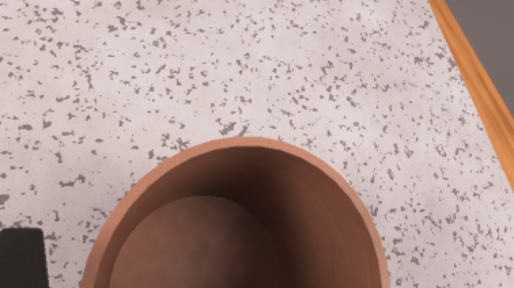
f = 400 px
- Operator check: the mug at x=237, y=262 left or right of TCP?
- Left
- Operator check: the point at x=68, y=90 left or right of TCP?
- Left
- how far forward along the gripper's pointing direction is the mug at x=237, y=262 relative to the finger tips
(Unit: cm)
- 11.0 cm
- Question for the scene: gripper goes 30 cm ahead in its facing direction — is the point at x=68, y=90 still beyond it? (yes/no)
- No
